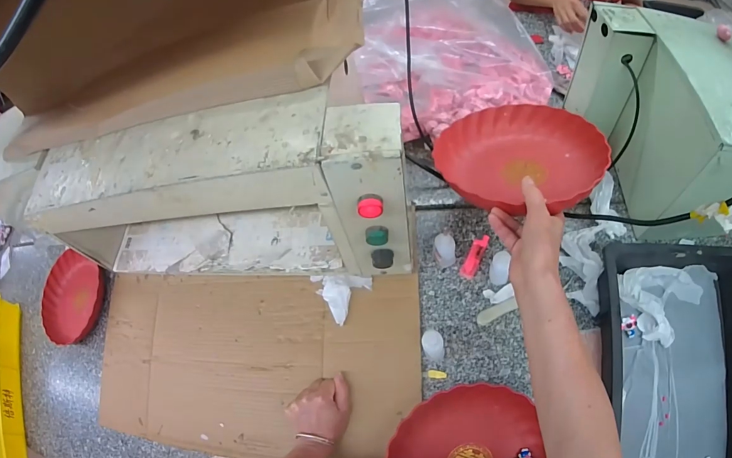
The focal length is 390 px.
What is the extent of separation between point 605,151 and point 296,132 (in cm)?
39.6

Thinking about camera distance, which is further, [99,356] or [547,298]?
[99,356]

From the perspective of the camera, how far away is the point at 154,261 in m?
0.71

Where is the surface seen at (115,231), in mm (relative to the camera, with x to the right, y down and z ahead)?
(-549, -2, 719)

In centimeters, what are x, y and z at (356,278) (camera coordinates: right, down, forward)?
(-1.6, 7.9, 61.7)

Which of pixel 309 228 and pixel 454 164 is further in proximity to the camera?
pixel 309 228

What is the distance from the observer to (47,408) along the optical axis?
640 millimetres

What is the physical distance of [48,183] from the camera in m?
0.50

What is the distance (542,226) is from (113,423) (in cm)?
84.7

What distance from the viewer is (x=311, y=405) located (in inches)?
19.79

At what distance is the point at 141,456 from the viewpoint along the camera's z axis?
1.847 feet

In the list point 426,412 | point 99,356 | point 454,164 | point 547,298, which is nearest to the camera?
point 547,298

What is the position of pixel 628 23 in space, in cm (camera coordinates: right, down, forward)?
(39.4, -31.9, 42.3)

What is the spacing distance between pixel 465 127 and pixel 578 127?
7.07 inches

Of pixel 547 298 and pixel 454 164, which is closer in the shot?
pixel 547 298

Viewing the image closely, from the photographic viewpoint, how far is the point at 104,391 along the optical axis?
62.9 cm

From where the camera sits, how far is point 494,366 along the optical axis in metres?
0.53

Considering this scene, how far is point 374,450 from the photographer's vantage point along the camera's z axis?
507 millimetres

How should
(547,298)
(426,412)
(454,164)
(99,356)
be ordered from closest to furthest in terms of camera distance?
(547,298) → (426,412) → (454,164) → (99,356)

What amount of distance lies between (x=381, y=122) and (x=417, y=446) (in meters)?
0.43

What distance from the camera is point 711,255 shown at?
1.429ft

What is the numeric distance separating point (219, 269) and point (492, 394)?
1.665 ft

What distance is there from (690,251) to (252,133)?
646 mm
